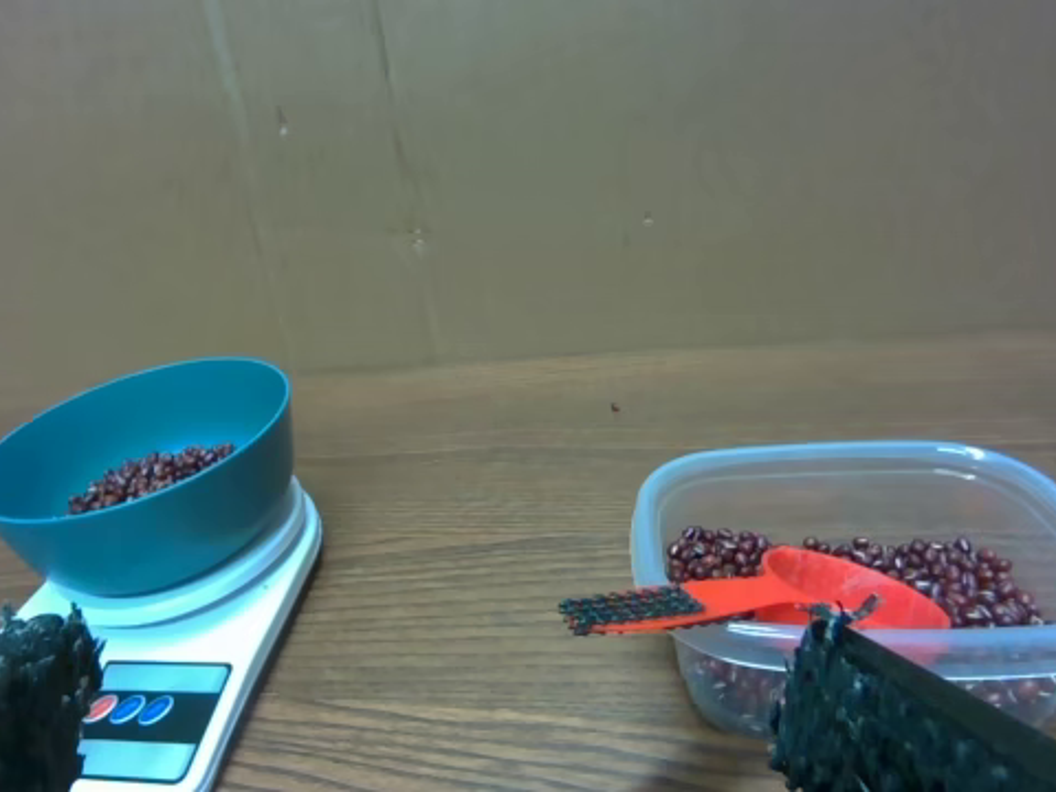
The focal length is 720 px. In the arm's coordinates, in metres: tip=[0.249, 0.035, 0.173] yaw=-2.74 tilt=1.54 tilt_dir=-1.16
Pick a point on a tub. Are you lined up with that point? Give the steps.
Tub: at (896, 504)
Where the gripper would land if lowered straight down: below the picture
Error right in the picture: about 0.175 m
Error up in the picture: about 0.187 m
Picture right, in the arm's axes = (cos(yaw), sin(yaw)) = (cos(-2.74), sin(-2.74)) = (-0.920, -0.391)
Picture up, in the arm's axes = (-sin(yaw), cos(yaw)) = (0.391, -0.920)
Move = error right * picture right + error up * picture up = 0.175 * (-0.920, -0.391) + 0.187 * (0.391, -0.920) = (-0.088, -0.240) m
Target = tip + move = (0.249, 0.035) + (-0.088, -0.240) = (0.161, -0.205) m
Distance to move = sqrt((-0.088)^2 + (-0.240)^2) = 0.256 m
Lined up (within 0.02 m)? 0.256 >= 0.02, so no
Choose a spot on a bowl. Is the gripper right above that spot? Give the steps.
Bowl: at (137, 471)
Where the gripper would land if lowered straight down: below the picture
Error right in the picture: about -0.210 m
Error up in the picture: about 0.289 m
Picture right, in the arm's axes = (cos(yaw), sin(yaw)) = (cos(-2.74), sin(-2.74)) = (-0.920, -0.391)
Picture up, in the arm's axes = (-sin(yaw), cos(yaw)) = (0.391, -0.920)
Move = error right * picture right + error up * picture up = -0.210 * (-0.920, -0.391) + 0.289 * (0.391, -0.920) = (0.306, -0.184) m
Target = tip + move = (0.249, 0.035) + (0.306, -0.184) = (0.555, -0.149) m
Distance to move = sqrt(0.306^2 + (-0.184)^2) = 0.357 m
Lined up (within 0.02 m)? 0.357 >= 0.02, so no
